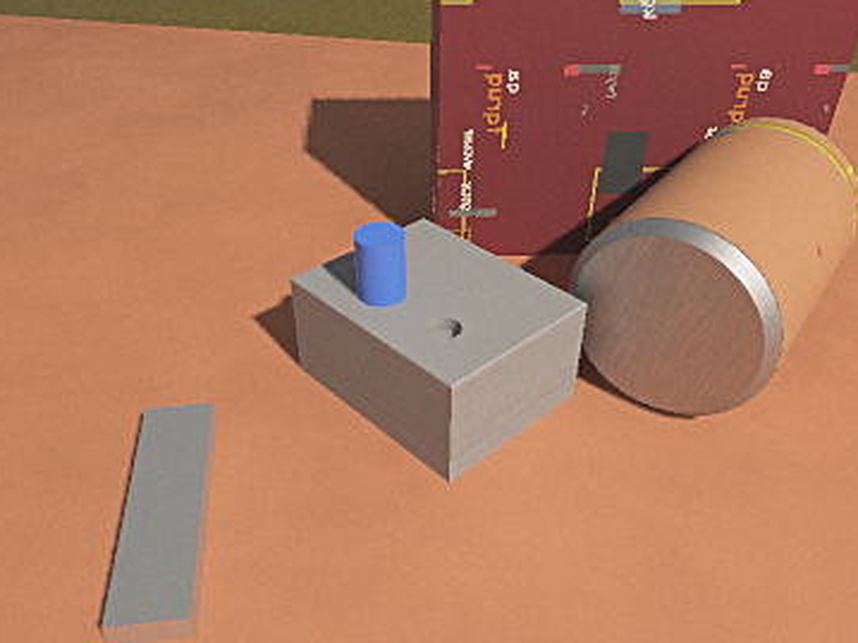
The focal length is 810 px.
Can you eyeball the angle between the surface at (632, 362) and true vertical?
0 degrees

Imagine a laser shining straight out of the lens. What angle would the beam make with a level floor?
36 degrees

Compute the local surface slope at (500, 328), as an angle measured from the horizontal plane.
0 degrees

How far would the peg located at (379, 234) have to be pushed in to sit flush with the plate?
2 cm

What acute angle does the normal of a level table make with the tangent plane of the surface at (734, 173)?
88 degrees

